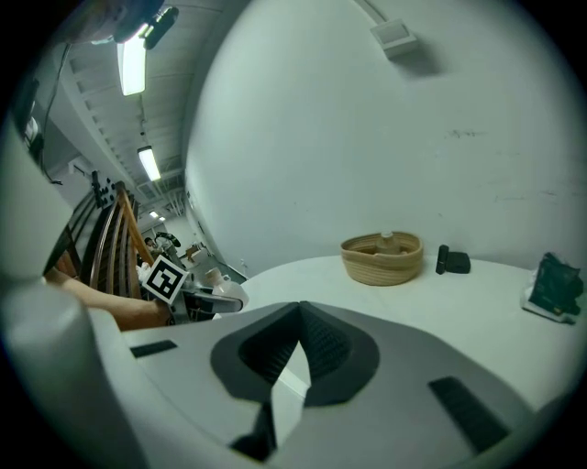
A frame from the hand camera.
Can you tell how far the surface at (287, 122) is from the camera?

43.7 cm

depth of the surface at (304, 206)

56.7 cm

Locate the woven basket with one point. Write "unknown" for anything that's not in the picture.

(382, 256)

